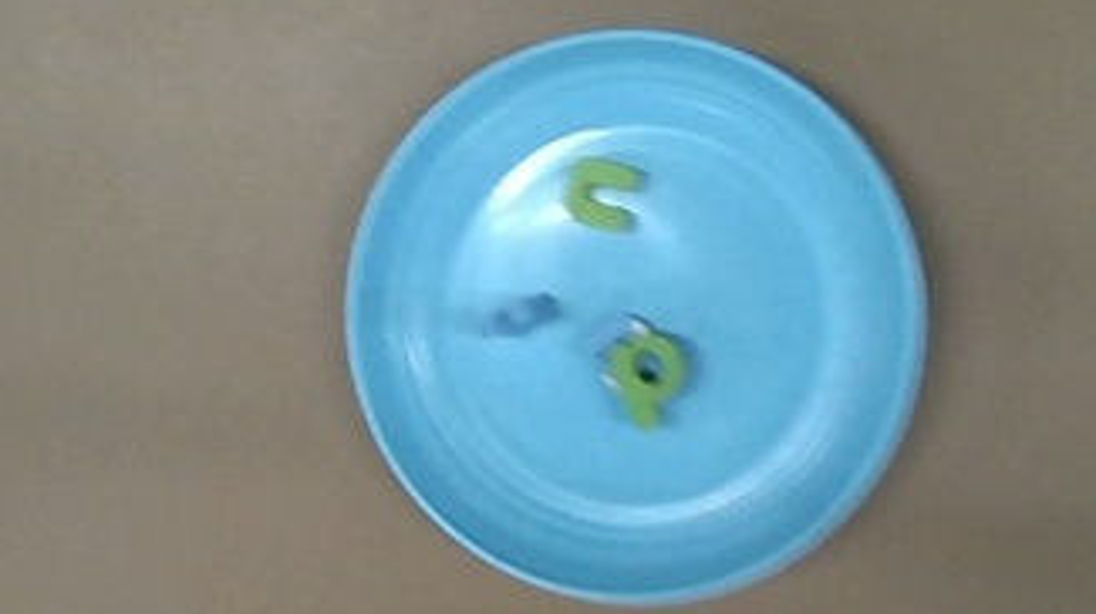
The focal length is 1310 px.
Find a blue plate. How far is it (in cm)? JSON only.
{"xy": [635, 281], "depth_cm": 47.1}
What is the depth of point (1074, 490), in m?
0.456
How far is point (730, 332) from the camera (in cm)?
46.5
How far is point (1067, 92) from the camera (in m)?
0.432
